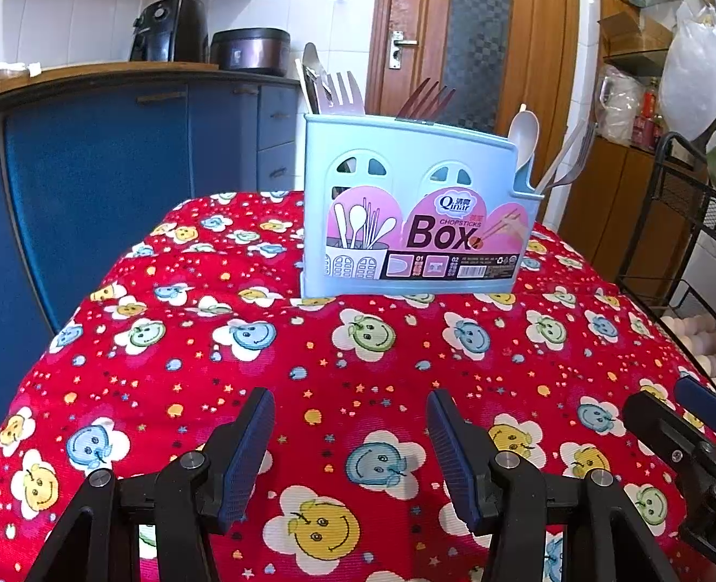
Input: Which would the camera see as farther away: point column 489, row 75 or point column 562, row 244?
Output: point column 489, row 75
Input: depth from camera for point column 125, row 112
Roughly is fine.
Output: ~17 inches
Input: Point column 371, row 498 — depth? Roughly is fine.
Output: ~5 inches
